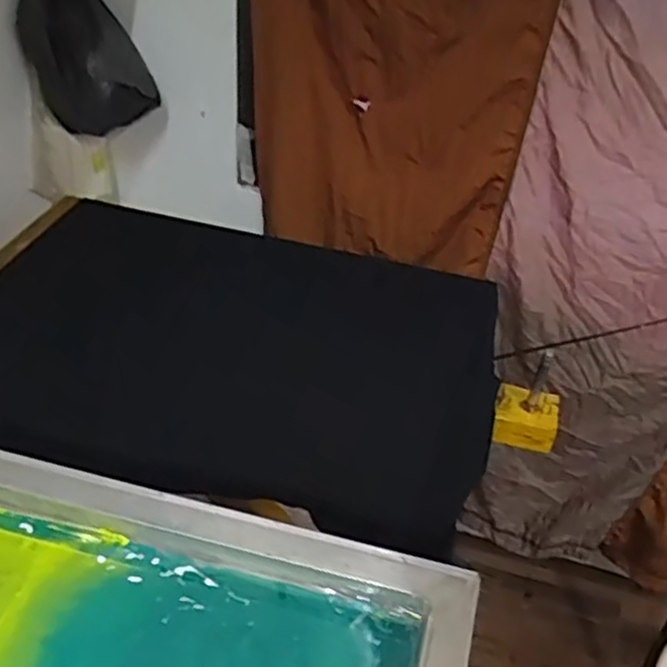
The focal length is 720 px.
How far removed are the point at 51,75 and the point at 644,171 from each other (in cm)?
83.2

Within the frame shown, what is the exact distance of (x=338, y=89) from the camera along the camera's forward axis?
105.9cm

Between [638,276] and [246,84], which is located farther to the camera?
[246,84]

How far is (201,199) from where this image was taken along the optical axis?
1.275 meters

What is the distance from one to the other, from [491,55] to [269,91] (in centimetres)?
33.7

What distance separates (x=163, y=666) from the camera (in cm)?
51.5

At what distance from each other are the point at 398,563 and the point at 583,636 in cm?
110.4

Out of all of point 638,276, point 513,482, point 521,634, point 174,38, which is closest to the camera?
point 638,276

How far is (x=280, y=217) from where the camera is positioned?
4.078ft

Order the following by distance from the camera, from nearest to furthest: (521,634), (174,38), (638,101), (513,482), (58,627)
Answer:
(58,627)
(638,101)
(174,38)
(513,482)
(521,634)

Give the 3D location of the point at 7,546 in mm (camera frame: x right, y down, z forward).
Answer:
(-266, 175, 587)

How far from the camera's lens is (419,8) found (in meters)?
0.951

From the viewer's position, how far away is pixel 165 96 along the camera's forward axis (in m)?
1.174

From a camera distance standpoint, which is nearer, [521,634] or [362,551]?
[362,551]

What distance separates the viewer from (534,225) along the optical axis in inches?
40.76

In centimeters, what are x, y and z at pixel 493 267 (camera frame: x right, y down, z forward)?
(24.9, -10.1, 111.6)

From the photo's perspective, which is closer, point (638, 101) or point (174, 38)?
point (638, 101)

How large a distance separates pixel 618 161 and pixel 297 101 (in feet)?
1.513

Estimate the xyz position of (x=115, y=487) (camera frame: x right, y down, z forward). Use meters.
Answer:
(-0.187, 0.133, 0.616)

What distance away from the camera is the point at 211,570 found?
1.911ft

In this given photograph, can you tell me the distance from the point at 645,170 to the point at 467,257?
29.0cm

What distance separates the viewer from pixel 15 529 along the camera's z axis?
1.973ft

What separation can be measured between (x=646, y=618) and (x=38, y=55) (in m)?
1.550
